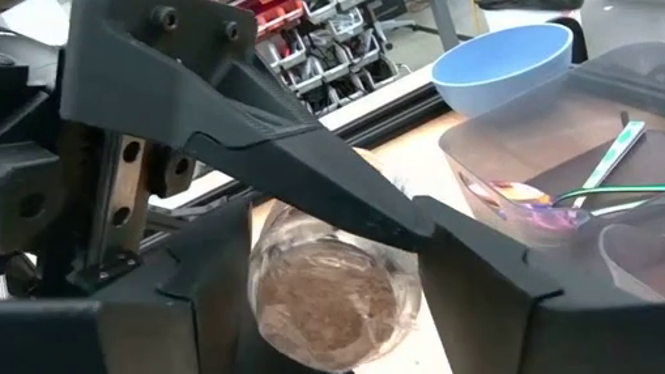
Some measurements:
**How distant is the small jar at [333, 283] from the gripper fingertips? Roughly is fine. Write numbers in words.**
Twenty millimetres.

